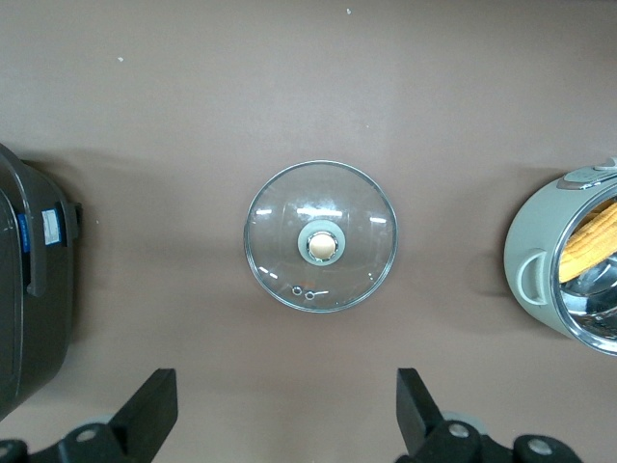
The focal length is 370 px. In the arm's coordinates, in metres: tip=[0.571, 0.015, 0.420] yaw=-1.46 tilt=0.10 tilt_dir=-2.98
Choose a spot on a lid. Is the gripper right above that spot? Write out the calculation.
Lid: pixel (320, 229)
Going straight down, the gripper lands at: (303, 227)
Offset right in the image ≈ 0.026 m
Offset up in the image ≈ -0.002 m
Image right, in the arm's axes = (cos(yaw), sin(yaw)) = (cos(-1.46), sin(-1.46)) = (0.111, -0.994)
Image up, in the arm's axes = (-sin(yaw), cos(yaw)) = (0.994, 0.111)
Move = offset right × image right + offset up × image up = 0.026 × (0.111, -0.994) + (-0.002) × (0.994, 0.111) = (0.001, -0.026) m
Goal = tip + move = (0.571, 0.015) + (0.001, -0.026) = (0.572, -0.011) m
Distance to move = √(0.001² + (-0.026)²) = 0.026 m
Lined up (within 0.02 m)? 0.026 ≥ 0.02, so no
